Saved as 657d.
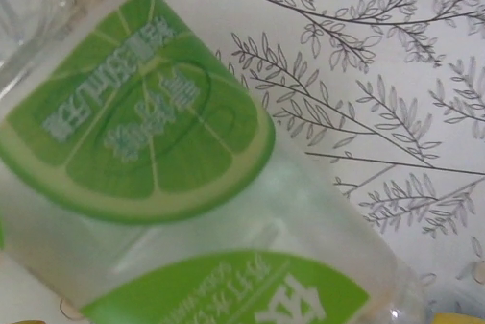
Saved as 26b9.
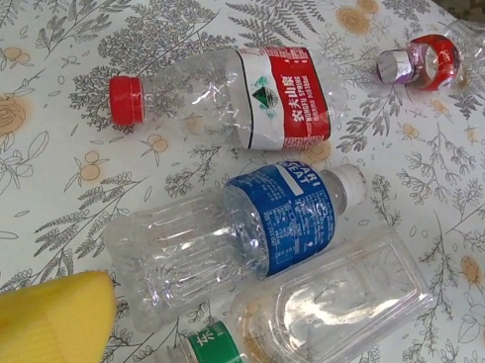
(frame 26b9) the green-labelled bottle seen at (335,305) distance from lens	20.5 cm
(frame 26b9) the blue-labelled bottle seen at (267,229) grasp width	5.4 cm
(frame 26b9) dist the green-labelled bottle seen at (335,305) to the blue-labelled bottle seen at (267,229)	5.4 cm
